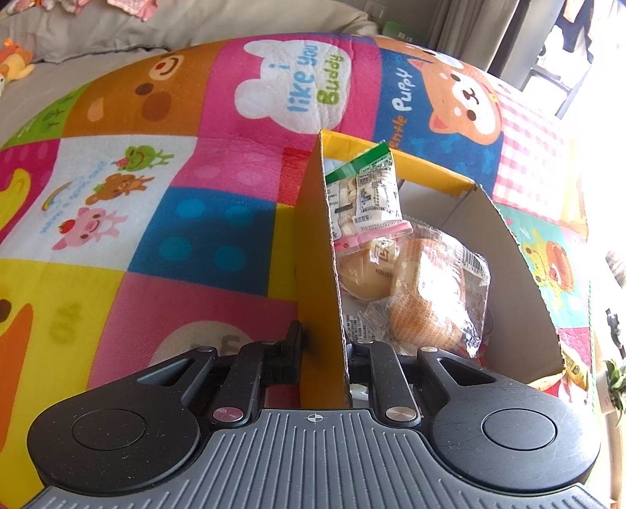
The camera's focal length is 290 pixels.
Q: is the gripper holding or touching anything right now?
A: It doesn't seem to be holding anything; the jaws are open in front of the box.
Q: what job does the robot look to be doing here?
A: It looks like packing or unpacking wrapped food items in a box.
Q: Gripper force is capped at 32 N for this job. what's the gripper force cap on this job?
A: 32 N
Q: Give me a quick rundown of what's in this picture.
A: A black and grey gripper faces an open yellow box of plastic-wrapped food, set on a colourful patchwork cover with cartoon animals.
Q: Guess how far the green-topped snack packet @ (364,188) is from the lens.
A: 19.0 cm
